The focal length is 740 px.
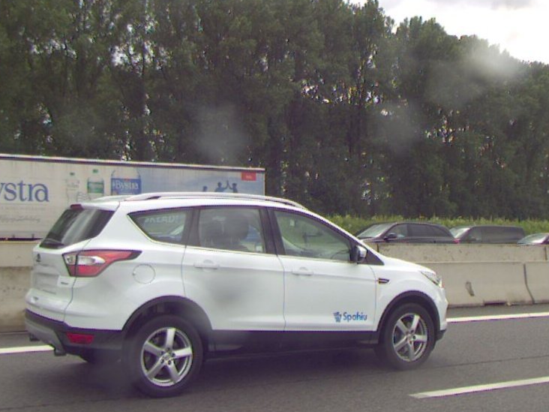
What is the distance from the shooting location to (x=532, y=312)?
12411 millimetres

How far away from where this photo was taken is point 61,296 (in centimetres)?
571

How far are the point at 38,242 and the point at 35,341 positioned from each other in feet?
2.41

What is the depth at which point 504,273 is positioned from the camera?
46.6 feet

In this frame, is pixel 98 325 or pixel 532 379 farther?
pixel 532 379

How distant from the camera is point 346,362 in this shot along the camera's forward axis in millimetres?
7732

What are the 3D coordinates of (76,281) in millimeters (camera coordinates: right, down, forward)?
(-1573, 574, 5797)

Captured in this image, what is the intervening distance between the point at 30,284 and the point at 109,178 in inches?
918

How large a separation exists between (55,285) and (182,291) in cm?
109

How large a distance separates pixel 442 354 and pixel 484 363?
0.56 meters

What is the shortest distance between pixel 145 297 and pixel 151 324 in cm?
23

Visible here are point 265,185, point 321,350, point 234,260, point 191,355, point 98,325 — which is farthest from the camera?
point 265,185

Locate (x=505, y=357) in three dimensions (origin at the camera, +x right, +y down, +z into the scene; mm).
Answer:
(2558, 1620, 8236)

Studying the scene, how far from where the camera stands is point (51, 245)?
5686mm

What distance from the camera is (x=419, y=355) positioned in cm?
824

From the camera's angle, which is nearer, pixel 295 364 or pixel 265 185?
pixel 295 364

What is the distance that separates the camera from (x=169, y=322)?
6182 mm

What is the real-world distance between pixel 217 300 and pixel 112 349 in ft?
3.31

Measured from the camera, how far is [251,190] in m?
31.7

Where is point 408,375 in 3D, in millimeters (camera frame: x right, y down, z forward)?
(1297, 1583, 7174)

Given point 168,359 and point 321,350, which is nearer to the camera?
point 168,359

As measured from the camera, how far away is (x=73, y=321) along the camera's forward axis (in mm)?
5752

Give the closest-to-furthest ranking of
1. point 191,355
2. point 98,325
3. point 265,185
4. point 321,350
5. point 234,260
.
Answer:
point 98,325, point 191,355, point 234,260, point 321,350, point 265,185
